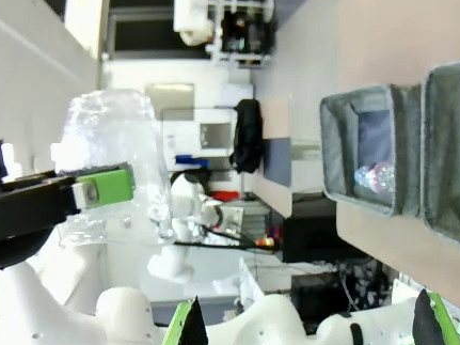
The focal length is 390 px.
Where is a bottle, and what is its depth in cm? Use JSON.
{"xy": [377, 177], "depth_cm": 67.6}
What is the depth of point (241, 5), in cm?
415.2
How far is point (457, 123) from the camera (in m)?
0.50
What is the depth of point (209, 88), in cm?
545.1
